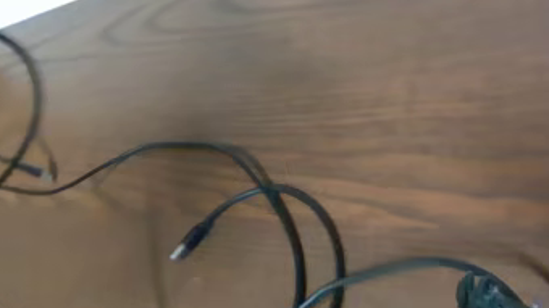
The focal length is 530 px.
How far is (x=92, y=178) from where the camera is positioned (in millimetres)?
510

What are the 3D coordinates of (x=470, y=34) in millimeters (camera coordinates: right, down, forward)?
(130, -81, 389)

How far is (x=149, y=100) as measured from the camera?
21.00 inches

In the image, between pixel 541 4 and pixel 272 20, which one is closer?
pixel 541 4

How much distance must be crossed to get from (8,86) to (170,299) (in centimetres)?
51.9

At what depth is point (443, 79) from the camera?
378mm

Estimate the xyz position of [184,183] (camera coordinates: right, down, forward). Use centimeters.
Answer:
(-7.8, 2.5, 44.4)

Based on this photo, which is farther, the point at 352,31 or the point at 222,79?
the point at 222,79

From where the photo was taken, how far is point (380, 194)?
0.353 metres

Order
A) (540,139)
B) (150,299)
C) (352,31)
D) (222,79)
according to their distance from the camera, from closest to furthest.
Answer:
(540,139) < (150,299) < (352,31) < (222,79)

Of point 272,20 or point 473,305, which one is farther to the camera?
point 272,20

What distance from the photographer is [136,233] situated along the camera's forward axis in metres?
0.440

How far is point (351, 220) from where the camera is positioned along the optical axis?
1.158ft

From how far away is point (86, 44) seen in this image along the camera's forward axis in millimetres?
670

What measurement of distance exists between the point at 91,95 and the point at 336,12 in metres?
0.302

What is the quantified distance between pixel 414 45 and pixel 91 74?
0.390 meters

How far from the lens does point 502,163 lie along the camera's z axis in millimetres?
329

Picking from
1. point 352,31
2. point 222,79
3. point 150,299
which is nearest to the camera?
point 150,299

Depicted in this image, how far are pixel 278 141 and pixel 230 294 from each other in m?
0.125

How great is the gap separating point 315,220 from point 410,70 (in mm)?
128

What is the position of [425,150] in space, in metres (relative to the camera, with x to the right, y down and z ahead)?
(0.093, -0.002, 0.356)

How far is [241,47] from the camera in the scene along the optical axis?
504mm

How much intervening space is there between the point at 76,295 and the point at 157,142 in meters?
0.158
